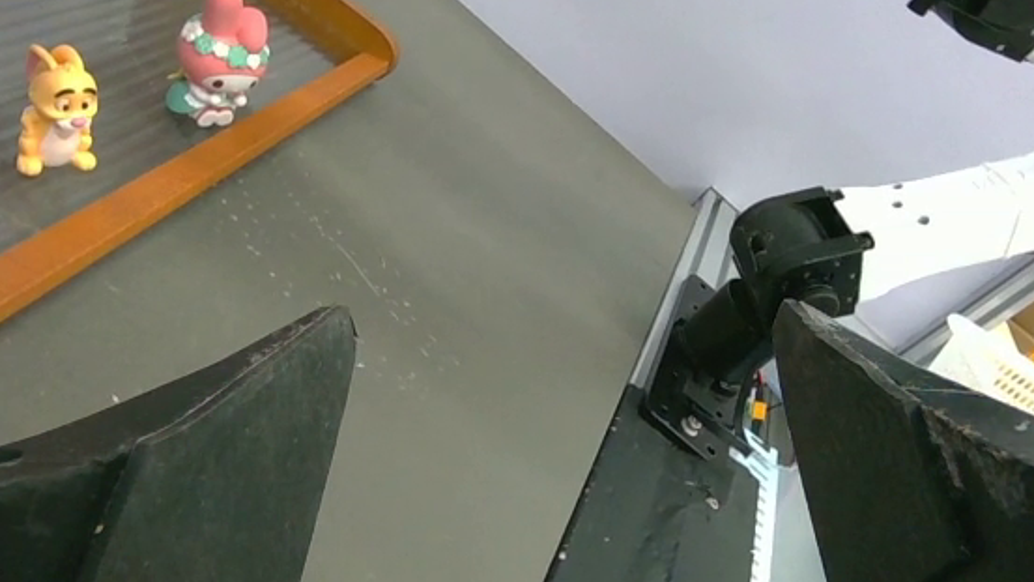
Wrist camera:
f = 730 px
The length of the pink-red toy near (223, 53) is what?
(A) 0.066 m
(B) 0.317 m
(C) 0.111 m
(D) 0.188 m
(A) 0.066 m
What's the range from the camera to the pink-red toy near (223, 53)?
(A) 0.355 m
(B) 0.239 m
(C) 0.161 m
(A) 0.355 m
